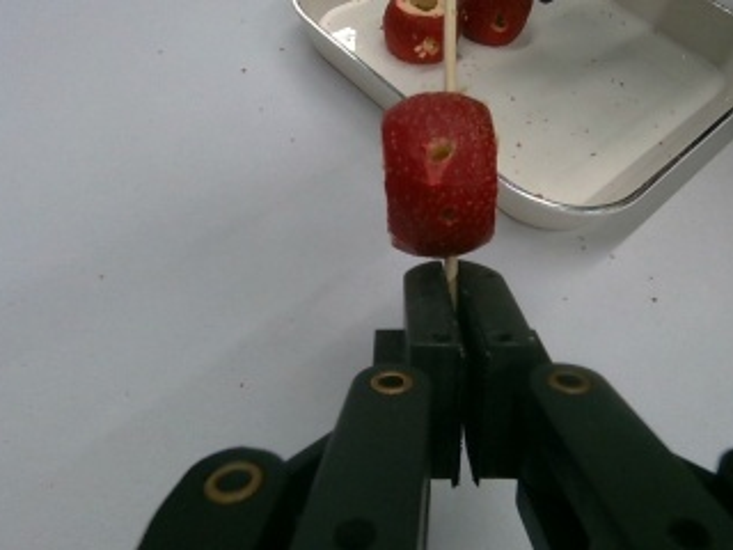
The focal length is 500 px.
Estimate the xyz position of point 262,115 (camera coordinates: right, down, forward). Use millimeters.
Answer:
(-36, -55, 174)

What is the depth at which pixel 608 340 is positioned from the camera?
5.37 inches

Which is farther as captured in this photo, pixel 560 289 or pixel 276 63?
pixel 276 63

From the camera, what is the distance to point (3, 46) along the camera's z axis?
7.25 inches

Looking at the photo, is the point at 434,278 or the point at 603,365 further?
the point at 603,365

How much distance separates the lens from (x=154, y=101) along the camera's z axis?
0.572 feet

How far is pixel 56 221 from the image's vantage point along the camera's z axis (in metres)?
0.15

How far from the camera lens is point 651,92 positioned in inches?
7.51

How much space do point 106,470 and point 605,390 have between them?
10.6 centimetres

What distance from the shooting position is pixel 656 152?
173 mm

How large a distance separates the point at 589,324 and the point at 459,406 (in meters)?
0.08

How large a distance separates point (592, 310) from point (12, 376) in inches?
6.02

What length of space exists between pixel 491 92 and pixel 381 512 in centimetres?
16.9

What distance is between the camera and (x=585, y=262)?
15.0 centimetres

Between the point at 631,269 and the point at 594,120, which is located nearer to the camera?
the point at 631,269

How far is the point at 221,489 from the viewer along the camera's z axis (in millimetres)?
56

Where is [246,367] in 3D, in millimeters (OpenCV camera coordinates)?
(-30, 24, 128)

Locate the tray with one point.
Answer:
[644, 182]

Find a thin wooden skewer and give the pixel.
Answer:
(447, 69)
